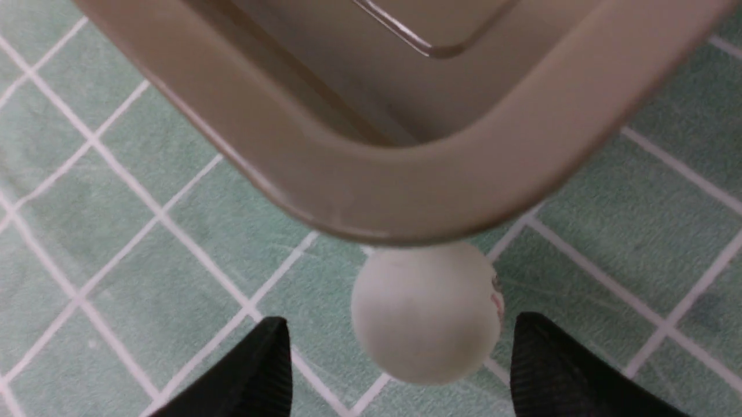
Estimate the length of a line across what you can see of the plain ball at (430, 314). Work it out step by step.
True size ≈ 3.9 cm
Edges: (353, 322), (503, 308)
Size in the image = √((503 − 353)² + (322 − 308)²) = 151 px
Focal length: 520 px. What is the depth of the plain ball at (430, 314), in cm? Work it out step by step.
Depth = focal length × true size / size in the image = 520 × 3.9 / 151 = 13.4 cm
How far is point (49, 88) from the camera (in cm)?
21.7
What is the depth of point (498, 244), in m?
0.161
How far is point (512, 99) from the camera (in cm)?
7.9
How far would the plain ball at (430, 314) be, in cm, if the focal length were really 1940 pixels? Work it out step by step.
Depth = focal length × true size / size in the image = 1940 × 3.9 / 151 = 50.1 cm
